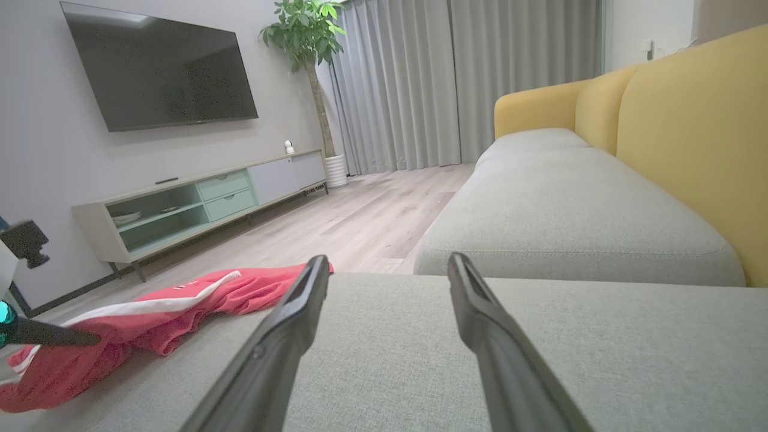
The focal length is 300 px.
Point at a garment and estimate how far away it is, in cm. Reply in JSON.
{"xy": [145, 324], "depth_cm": 36.4}
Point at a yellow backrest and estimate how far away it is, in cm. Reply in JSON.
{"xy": [694, 101], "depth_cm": 63.3}
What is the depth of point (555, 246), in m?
0.54
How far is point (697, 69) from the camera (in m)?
0.65
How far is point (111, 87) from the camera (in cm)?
175.0
